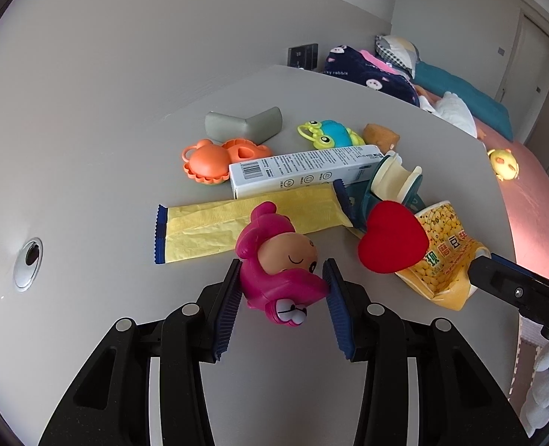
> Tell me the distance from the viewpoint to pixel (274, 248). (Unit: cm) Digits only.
10
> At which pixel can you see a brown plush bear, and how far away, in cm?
Not in view
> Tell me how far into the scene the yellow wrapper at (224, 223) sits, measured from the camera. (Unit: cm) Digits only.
16
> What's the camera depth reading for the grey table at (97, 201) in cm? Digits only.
18
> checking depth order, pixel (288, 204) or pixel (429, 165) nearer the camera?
pixel (288, 204)
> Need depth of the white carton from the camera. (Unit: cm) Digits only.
17
